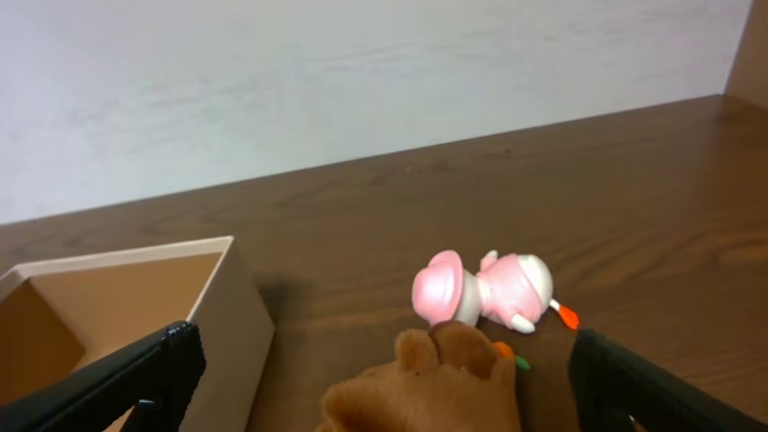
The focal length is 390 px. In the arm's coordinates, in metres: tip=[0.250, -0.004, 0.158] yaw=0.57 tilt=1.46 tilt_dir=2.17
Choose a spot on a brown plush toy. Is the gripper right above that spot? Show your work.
Brown plush toy: pixel (426, 390)
Going straight down, the gripper lands: below the image
Error right in the image ≈ 0.002 m
Error up in the image ≈ 0.051 m
Image right, in the arm's axes = (cos(yaw), sin(yaw)) = (cos(0.57), sin(0.57)) = (0.842, 0.540)
Image up, in the arm's axes = (-sin(yaw), cos(yaw)) = (-0.540, 0.842)
Move = error right × image right + error up × image up = 0.002 × (0.842, 0.540) + 0.051 × (-0.540, 0.842) = (-0.026, 0.044) m
New position = tip + move = (0.250, -0.004) + (-0.026, 0.044) = (0.224, 0.040) m
Distance to move = √((-0.026)² + 0.044²) = 0.051 m
Lined up (within 0.02 m)? 0.051 ≥ 0.02, so no
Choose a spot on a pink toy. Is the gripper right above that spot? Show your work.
Pink toy: pixel (480, 288)
Going straight down, the gripper lands: below the image
Error right in the image ≈ 0.046 m
Error up in the image ≈ 0.164 m
Image right, in the arm's axes = (cos(yaw), sin(yaw)) = (cos(0.57), sin(0.57)) = (0.842, 0.540)
Image up, in the arm's axes = (-sin(yaw), cos(yaw)) = (-0.540, 0.842)
Move = error right × image right + error up × image up = 0.046 × (0.842, 0.540) + 0.164 × (-0.540, 0.842) = (-0.050, 0.163) m
New position = tip + move = (0.250, -0.004) + (-0.050, 0.163) = (0.200, 0.159) m
Distance to move = √((-0.050)² + 0.163²) = 0.170 m
Lined up (within 0.02 m)? 0.170 ≥ 0.02, so no
